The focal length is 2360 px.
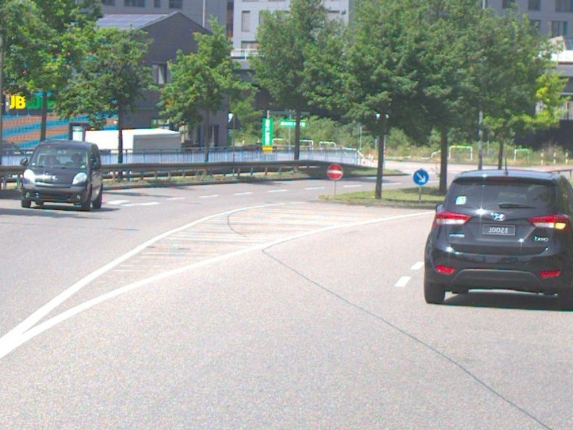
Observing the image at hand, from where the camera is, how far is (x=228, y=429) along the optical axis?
537 inches

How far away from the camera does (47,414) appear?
14005 millimetres

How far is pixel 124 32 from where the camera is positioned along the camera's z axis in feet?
254

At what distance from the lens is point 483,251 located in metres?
26.4

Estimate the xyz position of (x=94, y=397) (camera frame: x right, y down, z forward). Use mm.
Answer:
(-1221, 1159, 15014)

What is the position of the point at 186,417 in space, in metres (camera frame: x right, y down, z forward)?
(-0.59, 1.20, 14.11)

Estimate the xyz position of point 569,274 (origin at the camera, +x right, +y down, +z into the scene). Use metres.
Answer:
(3.14, 0.66, 26.27)

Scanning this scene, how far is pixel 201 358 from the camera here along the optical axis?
1822 centimetres

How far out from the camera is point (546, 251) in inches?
1035

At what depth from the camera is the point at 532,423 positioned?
14733mm

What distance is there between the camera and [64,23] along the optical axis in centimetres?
6525

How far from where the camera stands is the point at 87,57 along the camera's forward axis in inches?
3066
